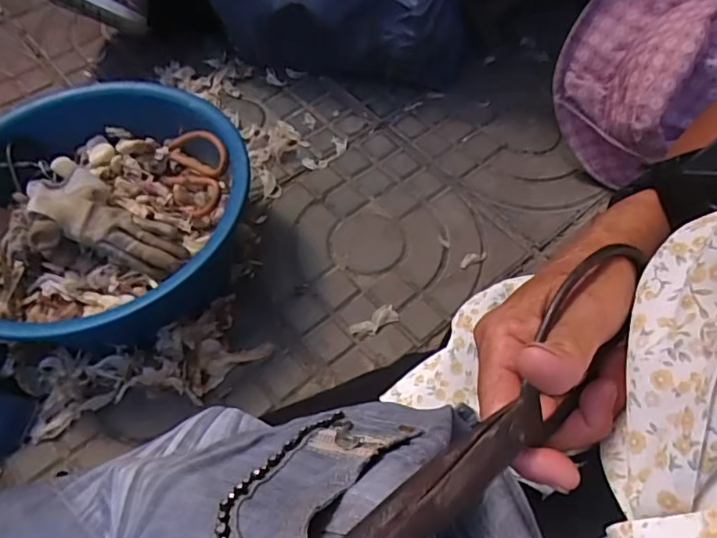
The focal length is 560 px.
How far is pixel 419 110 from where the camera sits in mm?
823

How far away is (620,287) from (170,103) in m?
0.596

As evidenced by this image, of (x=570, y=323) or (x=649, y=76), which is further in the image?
(x=649, y=76)

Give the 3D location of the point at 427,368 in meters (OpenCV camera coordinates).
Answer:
(0.046, 0.066, 0.368)

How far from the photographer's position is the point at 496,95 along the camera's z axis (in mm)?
829

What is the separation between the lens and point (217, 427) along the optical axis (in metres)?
0.417

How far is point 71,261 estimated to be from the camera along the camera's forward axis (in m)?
0.628

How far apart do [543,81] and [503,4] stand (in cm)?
12.7

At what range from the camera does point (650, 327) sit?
0.223m

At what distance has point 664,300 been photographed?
0.740ft

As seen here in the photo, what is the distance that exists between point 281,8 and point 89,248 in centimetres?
40.9

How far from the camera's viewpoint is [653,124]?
1.843 feet

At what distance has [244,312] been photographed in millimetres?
672

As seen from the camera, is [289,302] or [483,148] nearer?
[289,302]

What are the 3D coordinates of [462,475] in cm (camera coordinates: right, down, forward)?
(3.9, 7.7, 20.4)

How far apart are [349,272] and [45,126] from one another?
0.396 meters

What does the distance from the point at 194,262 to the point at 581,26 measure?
0.499 m

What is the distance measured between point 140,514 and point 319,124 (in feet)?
2.127

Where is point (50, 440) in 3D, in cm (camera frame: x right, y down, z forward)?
(-32.0, 18.0, 61.0)

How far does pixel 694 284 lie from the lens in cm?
20.7

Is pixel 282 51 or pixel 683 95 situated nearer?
pixel 683 95

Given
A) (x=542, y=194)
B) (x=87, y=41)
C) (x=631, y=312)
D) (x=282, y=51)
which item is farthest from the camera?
(x=87, y=41)

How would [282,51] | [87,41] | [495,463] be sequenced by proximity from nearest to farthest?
[495,463], [282,51], [87,41]
